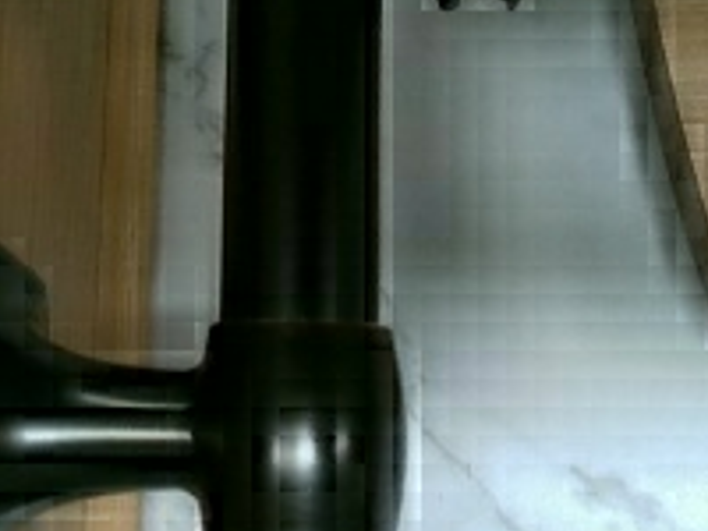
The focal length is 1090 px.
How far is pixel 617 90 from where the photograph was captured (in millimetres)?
220

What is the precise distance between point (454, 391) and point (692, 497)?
46mm

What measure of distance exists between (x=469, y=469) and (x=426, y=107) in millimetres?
72

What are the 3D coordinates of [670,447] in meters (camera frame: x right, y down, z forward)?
(0.058, 0.033, 0.211)

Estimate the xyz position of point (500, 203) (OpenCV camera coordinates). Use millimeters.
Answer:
(29, -12, 219)

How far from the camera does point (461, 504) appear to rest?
0.701ft

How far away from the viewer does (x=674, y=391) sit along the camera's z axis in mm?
213

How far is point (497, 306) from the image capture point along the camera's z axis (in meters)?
0.22

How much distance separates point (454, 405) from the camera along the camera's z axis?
0.22 meters

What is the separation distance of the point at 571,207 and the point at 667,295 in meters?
0.02

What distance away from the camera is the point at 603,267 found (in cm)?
21.6

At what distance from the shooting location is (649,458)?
0.21m

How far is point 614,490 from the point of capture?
0.21 m

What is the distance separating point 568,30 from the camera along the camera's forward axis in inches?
8.73

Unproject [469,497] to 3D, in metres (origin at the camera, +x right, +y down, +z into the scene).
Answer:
(0.022, 0.044, 0.214)
